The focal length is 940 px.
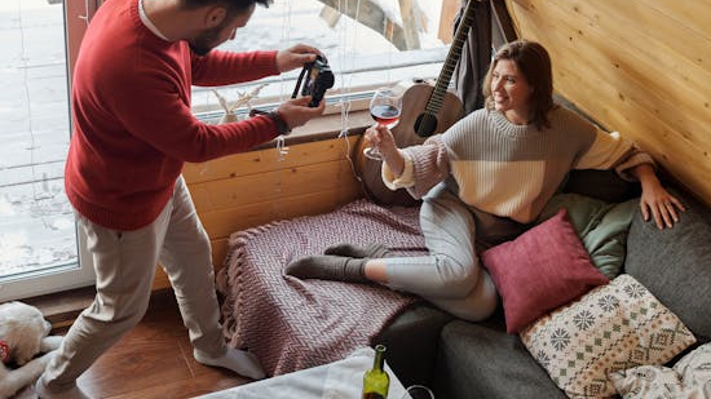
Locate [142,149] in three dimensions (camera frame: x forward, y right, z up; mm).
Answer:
(2424, -552, 131)

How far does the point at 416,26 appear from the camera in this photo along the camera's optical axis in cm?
358

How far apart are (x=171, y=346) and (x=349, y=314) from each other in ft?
2.32

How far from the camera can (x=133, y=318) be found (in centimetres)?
272

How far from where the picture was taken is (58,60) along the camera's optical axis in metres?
2.96

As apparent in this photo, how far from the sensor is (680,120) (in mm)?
2634

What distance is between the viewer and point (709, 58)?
2255mm

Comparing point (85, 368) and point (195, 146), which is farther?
point (85, 368)

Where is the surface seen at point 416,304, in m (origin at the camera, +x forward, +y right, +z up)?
(2.97, 0.19, -0.33)

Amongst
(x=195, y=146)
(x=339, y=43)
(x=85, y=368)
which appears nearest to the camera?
(x=195, y=146)

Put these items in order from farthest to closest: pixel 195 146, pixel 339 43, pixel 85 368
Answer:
1. pixel 339 43
2. pixel 85 368
3. pixel 195 146

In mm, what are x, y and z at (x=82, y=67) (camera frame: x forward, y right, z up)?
(2338, -684, 330)

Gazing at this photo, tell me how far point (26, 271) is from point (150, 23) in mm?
1373

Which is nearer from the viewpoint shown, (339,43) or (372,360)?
(372,360)

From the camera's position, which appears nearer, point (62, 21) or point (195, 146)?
point (195, 146)

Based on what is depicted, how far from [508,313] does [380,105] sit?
743 mm

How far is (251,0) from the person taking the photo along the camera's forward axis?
2197 millimetres

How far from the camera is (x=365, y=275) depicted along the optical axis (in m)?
3.04

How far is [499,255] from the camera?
2.97 m

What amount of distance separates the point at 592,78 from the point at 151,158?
1.41 m

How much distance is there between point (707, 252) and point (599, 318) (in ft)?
1.15

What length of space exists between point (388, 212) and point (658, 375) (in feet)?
3.90

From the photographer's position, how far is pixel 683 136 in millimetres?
2697
